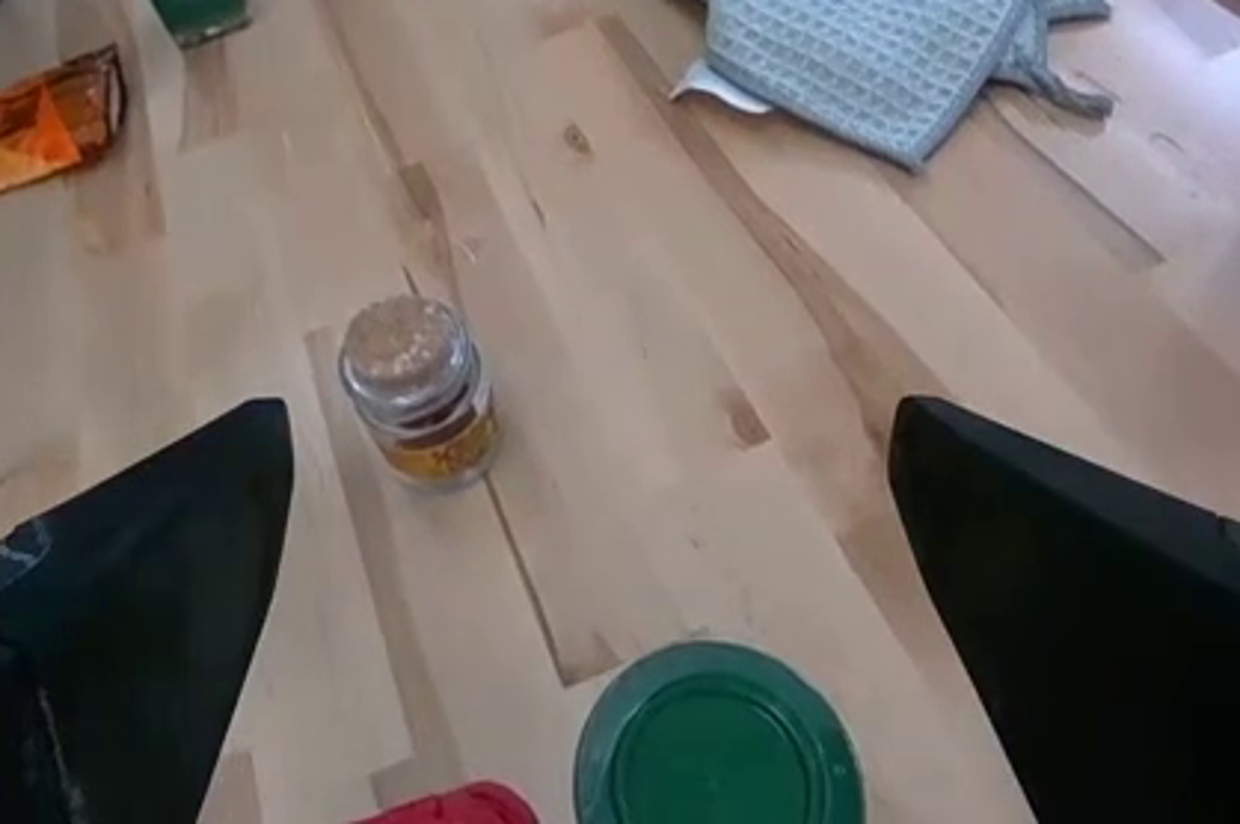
If a person has spotted the green cap at pixel (716, 745), is looking leftward in the picture the right advice for finding the tiny grey-lidded jar at pixel (413, 374)?
Answer: Yes.
To separate the green cap at pixel (716, 745) from the tiny grey-lidded jar at pixel (413, 374) by inserting the gripper between them, on which side of the tiny grey-lidded jar at pixel (413, 374) does it enter in the image, left or right?
Answer: Right.
Suppose one were moved onto the camera's line of sight to the other, both keeping their distances. Which of the green cap at pixel (716, 745) or the tiny grey-lidded jar at pixel (413, 374) would do the blocking?
Answer: The green cap.
Making a collage where they overlap and the real depth order is kept, which of the tiny grey-lidded jar at pixel (413, 374) or the green cap at pixel (716, 745) goes behind?
Answer: The tiny grey-lidded jar.
